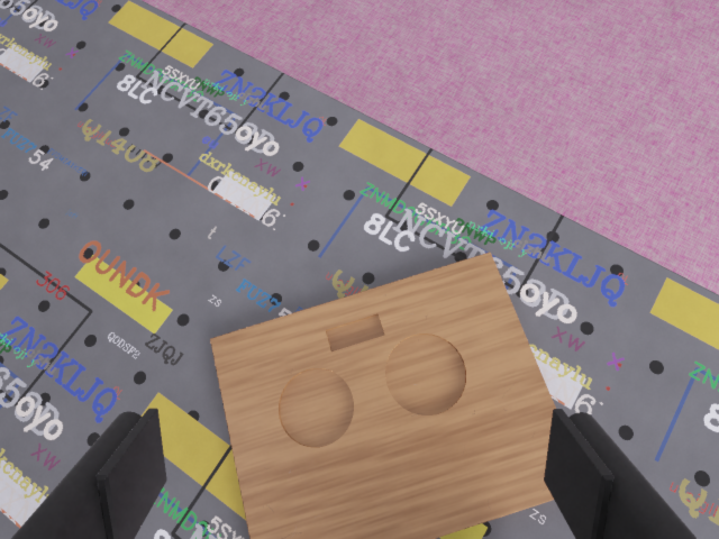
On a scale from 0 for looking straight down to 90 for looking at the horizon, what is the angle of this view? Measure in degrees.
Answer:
18
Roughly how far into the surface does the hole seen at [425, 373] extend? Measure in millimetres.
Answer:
4
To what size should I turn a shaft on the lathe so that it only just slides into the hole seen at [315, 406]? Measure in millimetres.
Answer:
49
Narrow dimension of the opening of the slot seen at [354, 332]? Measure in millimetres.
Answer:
15
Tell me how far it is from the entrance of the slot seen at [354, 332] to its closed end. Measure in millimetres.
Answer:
5
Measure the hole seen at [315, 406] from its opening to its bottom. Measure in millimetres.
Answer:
5
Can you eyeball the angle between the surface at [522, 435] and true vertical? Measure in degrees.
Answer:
90
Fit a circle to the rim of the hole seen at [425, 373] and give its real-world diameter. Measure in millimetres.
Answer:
53
